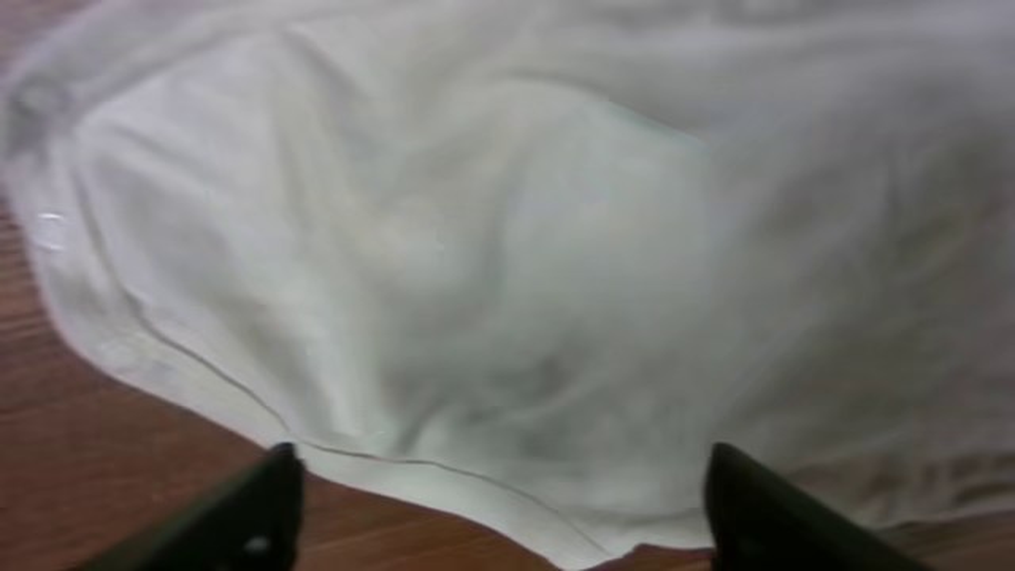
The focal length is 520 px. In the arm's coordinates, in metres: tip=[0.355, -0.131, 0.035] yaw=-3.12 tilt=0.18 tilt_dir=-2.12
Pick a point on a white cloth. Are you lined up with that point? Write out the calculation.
White cloth: pixel (509, 245)
Going straight down, the gripper lands at: (488, 358)
Gap right in the image ≈ 0.006 m
Gap up in the image ≈ 0.032 m
Image right, in the arm's axes = (cos(yaw), sin(yaw)) = (cos(-3.12), sin(-3.12)) = (-1.000, -0.022)
Image up, in the arm's axes = (-sin(yaw), cos(yaw)) = (0.022, -1.000)
Move = gap right * image right + gap up * image up = 0.006 * (-1.000, -0.022) + 0.032 * (0.022, -1.000) = (-0.005, -0.032) m
Target = tip + move = (0.355, -0.131) + (-0.005, -0.032) = (0.350, -0.163) m
Length of the move = sqrt((-0.005)^2 + (-0.032)^2) = 0.032 m
Lined up (within 0.02 m)? 0.032 >= 0.02, so no
